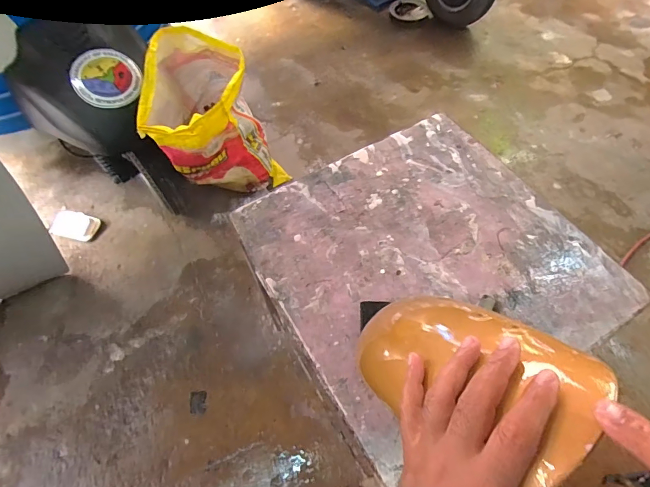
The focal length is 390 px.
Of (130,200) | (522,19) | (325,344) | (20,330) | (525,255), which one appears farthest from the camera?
(522,19)

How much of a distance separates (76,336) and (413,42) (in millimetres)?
2189

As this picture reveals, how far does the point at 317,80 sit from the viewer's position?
2.09m

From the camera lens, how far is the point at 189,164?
1.27 meters

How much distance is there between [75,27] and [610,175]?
6.822ft

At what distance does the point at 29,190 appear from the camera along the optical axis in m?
1.78

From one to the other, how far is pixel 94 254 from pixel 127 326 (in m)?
0.39

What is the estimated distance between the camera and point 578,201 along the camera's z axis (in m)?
1.63

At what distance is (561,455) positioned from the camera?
0.22m

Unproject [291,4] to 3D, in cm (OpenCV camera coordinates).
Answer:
(-20.8, -149.4, 241.6)

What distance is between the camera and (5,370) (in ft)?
4.44

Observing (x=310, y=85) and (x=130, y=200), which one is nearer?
(x=130, y=200)

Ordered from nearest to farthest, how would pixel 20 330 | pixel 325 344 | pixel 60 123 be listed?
pixel 325 344 < pixel 60 123 < pixel 20 330

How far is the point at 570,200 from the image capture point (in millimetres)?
1631

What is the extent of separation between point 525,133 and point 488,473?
1925 mm

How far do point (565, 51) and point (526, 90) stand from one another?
0.39 meters

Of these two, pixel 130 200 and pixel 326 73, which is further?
pixel 326 73

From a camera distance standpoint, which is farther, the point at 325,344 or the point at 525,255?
the point at 525,255

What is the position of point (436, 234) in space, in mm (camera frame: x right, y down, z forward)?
(226, -18, 783)

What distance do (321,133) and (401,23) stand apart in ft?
3.17

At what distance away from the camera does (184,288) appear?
4.919 feet

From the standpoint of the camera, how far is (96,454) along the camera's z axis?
3.959ft

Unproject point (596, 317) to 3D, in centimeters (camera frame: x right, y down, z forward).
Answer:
(48.3, 13.2, 68.7)
